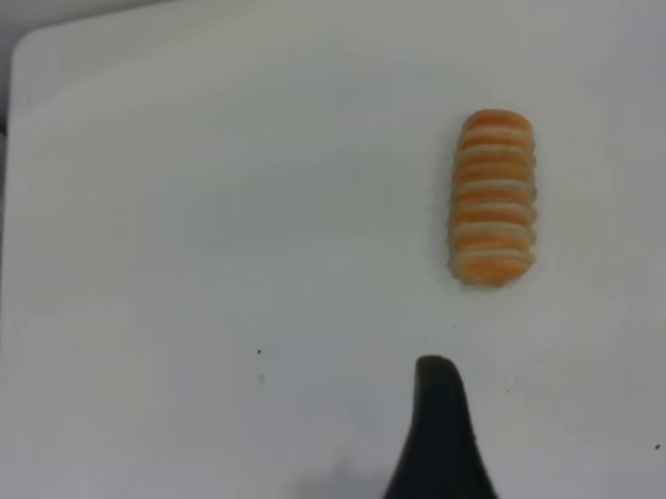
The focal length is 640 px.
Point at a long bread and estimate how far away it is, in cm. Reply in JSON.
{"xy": [492, 199], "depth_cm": 48.6}
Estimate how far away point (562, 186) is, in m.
0.53
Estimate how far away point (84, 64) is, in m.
0.62
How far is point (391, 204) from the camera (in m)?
0.54
